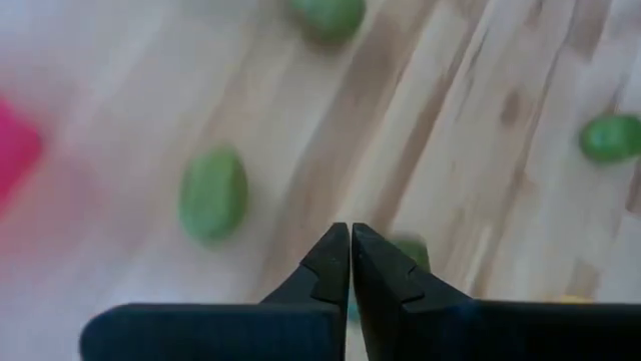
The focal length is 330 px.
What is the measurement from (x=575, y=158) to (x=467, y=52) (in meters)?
0.150

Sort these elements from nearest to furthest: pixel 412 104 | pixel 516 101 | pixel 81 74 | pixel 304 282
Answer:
pixel 304 282 < pixel 81 74 < pixel 412 104 < pixel 516 101

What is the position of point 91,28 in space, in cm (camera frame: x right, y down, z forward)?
(-15.6, -10.5, 21.7)

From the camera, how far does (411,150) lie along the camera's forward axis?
0.268 metres

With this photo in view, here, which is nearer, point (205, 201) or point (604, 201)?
point (205, 201)

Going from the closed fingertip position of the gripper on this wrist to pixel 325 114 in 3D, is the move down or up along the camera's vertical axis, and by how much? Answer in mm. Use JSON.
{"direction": "up", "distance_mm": 72}

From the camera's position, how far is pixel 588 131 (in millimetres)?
303

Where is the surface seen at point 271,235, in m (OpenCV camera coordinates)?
(-0.036, 0.037, 0.232)

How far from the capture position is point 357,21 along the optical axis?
236mm

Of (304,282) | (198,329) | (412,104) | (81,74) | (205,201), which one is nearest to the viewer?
(198,329)

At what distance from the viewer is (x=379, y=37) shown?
27.3 centimetres

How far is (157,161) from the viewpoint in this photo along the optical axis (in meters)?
0.218

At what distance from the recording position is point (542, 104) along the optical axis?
31.0cm

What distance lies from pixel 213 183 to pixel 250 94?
0.273 ft

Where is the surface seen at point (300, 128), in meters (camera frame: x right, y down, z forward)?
(-0.016, -0.041, 0.247)

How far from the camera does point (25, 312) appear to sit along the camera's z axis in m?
0.190

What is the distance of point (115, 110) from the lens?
0.215 metres

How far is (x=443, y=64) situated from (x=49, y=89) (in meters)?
0.297

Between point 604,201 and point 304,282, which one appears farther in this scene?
point 604,201

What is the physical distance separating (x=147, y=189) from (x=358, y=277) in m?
0.180

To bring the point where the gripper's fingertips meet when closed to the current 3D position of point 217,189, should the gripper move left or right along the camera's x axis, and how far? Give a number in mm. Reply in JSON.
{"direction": "left", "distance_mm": 71}

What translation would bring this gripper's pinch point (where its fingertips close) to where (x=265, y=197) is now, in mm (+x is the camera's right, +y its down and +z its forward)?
(-51, -9, 124)

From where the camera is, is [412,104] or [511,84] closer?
[412,104]

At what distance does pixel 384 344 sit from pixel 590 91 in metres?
0.390

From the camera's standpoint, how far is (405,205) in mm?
261

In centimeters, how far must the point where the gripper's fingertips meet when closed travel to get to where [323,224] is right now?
13.4

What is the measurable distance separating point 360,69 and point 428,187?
0.111 m
